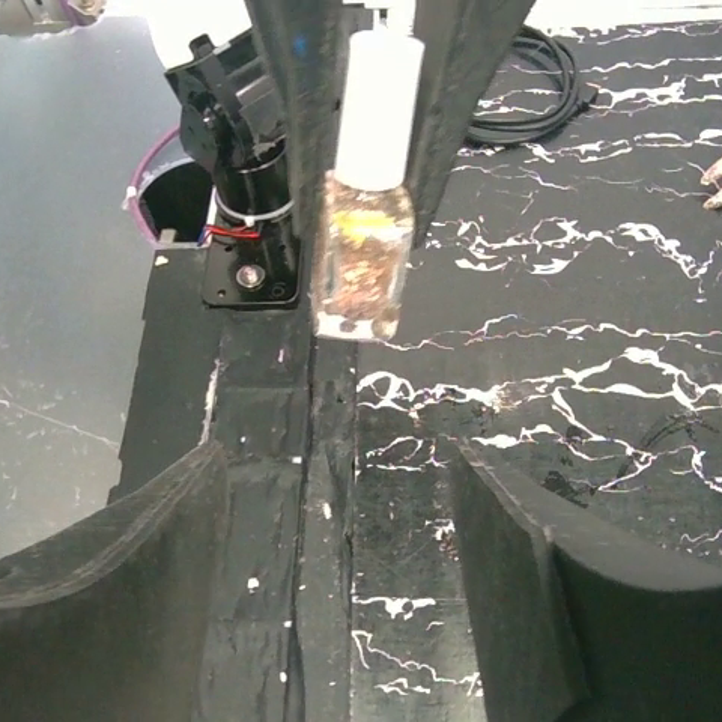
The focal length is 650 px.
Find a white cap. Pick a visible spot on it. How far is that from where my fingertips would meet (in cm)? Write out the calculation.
Where the fingertips would meet: at (314, 445), depth ≈ 14.9 cm
White cap: at (385, 53), depth ≈ 13.9 cm
Forward = object depth − fingertip depth = 13.9 − 14.9 = -1.0 cm
Right of the fingertips ≈ 1.6 cm
Down from the fingertips ≈ -8.5 cm
Distance = √(forward² + right² + down²) = √((-1.0)² + 1.6² + (-8.5)²) = 8.7 cm
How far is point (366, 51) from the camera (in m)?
0.14
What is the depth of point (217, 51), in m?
0.37
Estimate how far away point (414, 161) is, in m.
0.15
